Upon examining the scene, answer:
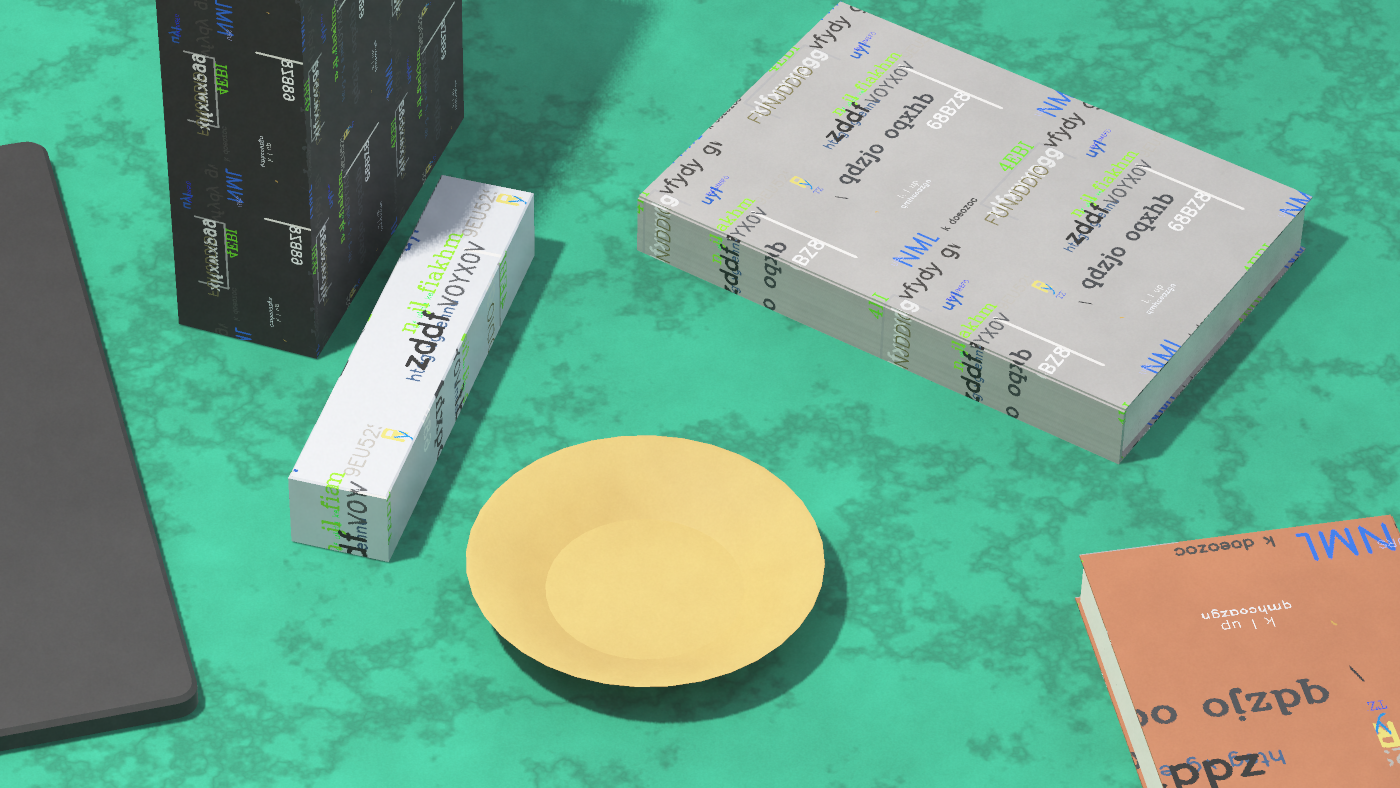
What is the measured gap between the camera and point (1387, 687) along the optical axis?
6.293 feet

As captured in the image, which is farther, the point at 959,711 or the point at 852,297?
the point at 852,297

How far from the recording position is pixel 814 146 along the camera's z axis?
7.031 feet

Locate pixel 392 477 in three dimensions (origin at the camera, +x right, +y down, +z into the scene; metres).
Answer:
(-0.122, 0.033, 1.978)

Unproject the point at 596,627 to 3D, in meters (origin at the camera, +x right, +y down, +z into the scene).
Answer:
(-0.041, 0.092, 1.964)

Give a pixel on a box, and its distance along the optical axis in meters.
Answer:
(412, 369), 2.025 meters

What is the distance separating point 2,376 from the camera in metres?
2.05

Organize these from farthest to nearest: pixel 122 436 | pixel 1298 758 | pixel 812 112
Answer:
pixel 812 112 > pixel 122 436 > pixel 1298 758

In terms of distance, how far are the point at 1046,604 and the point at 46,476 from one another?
405mm

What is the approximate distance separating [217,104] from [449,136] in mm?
199

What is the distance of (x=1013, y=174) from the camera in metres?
2.13

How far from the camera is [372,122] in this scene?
2077mm

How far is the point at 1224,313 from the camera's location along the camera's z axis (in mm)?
2091

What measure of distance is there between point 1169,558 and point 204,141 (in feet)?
1.39

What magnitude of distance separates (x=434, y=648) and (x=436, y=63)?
30.3cm

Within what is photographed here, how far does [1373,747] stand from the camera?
6.216 feet

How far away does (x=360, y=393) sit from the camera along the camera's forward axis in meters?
2.01

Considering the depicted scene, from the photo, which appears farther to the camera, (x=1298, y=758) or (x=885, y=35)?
(x=885, y=35)
